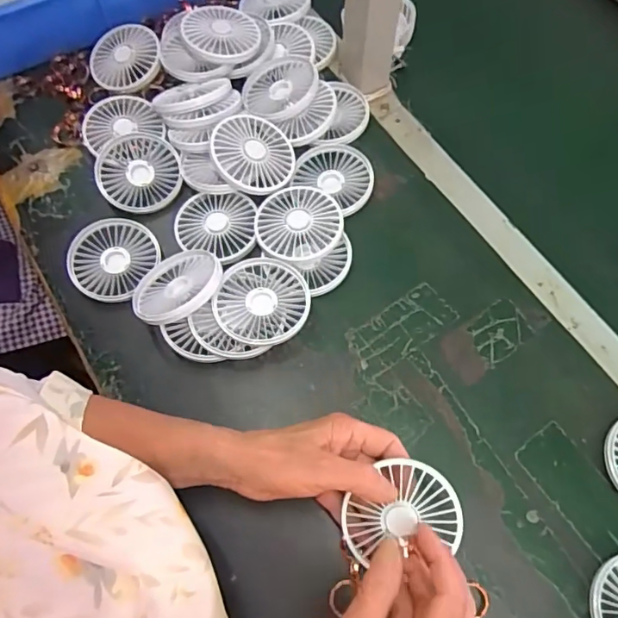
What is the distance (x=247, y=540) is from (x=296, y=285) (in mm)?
236

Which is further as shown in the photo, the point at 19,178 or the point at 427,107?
the point at 427,107

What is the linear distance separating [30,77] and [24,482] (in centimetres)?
55.8

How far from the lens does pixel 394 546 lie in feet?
1.051

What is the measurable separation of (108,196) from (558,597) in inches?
22.10

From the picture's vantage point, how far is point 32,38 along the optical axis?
643 millimetres

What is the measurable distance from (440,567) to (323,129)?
44.5cm

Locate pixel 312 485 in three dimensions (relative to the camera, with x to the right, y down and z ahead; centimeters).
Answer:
(0.2, 12.2, 34.3)

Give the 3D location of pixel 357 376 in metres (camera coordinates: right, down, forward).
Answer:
(0.045, 0.064, 0.474)

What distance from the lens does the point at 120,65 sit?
2.037 feet

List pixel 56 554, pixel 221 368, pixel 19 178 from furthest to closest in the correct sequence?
pixel 19 178 > pixel 221 368 > pixel 56 554

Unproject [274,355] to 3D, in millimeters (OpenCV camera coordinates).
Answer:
(-32, 45, 483)

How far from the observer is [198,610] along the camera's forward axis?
290 millimetres

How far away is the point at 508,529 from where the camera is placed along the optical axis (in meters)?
0.410

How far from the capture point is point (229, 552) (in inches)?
17.29

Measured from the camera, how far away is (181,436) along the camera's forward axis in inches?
14.46

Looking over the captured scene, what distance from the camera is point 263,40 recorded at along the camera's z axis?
60.3 centimetres

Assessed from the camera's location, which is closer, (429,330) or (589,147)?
(429,330)

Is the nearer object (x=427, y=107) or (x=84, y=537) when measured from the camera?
(x=84, y=537)

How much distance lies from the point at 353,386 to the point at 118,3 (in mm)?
537

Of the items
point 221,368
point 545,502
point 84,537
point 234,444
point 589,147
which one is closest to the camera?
point 84,537

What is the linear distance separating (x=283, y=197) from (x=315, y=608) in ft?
1.274

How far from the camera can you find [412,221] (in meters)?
0.536
